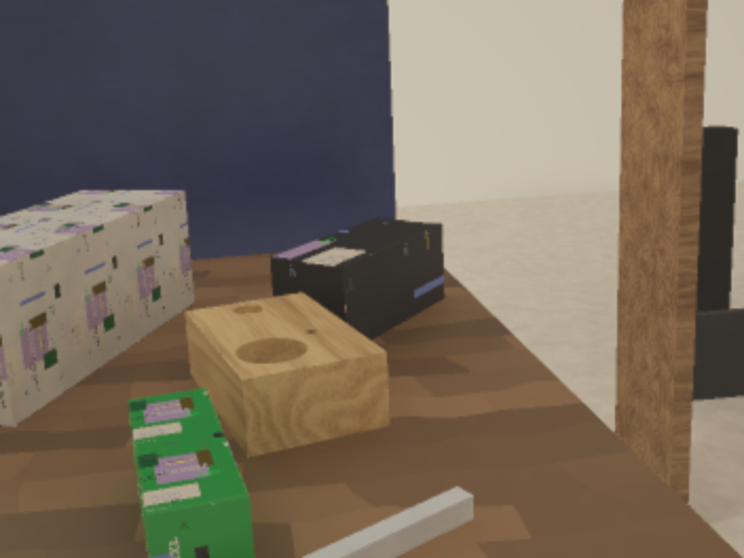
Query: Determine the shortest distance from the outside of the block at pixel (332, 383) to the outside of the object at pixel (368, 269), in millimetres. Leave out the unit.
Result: 8
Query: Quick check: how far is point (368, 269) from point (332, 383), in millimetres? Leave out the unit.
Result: 144
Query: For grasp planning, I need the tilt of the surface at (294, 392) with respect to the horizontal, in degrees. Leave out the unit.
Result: 90
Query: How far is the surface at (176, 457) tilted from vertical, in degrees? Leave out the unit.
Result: 90
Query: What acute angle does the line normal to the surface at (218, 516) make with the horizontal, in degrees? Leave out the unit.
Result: 0
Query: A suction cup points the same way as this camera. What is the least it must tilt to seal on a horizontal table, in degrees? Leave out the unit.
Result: 74
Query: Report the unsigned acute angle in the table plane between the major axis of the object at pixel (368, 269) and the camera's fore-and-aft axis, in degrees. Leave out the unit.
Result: 32
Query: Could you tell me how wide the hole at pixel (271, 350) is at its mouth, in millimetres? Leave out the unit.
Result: 38
